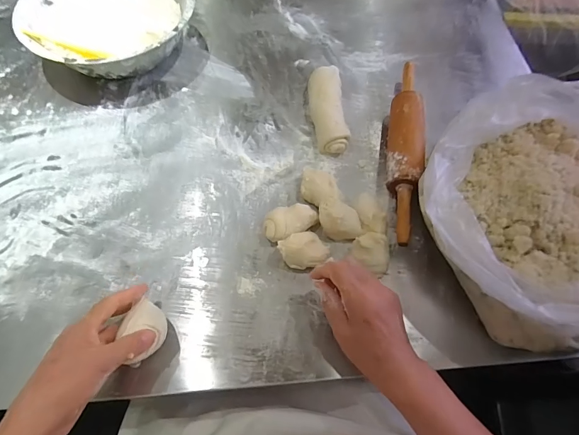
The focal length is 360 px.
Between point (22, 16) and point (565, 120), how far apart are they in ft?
2.673

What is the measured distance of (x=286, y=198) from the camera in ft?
1.744

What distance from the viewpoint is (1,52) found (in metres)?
0.653

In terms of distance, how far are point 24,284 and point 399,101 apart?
1.939ft

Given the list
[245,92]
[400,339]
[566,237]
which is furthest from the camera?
[245,92]

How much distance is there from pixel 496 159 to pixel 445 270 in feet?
0.538

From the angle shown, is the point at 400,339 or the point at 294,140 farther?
the point at 294,140

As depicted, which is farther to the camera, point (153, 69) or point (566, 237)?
point (153, 69)

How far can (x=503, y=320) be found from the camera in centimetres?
42.3

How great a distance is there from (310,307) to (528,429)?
858 mm

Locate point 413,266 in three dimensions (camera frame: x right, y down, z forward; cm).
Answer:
(17.4, 6.9, 50.0)

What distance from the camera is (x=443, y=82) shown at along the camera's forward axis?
0.656 meters

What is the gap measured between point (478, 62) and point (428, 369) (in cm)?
59.8

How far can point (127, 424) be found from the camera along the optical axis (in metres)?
0.518

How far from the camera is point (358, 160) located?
1.853 feet

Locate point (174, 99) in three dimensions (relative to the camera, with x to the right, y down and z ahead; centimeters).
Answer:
(-19.6, -20.2, 61.1)

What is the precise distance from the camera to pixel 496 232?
417 mm

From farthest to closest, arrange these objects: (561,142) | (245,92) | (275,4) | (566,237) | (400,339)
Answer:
(275,4) > (245,92) > (561,142) > (566,237) > (400,339)

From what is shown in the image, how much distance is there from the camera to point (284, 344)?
44.1 cm

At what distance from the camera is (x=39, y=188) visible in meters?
0.523

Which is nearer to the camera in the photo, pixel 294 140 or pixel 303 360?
pixel 303 360

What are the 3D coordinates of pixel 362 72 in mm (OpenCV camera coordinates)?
(134, -266, 659)

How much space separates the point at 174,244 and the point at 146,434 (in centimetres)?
26.2
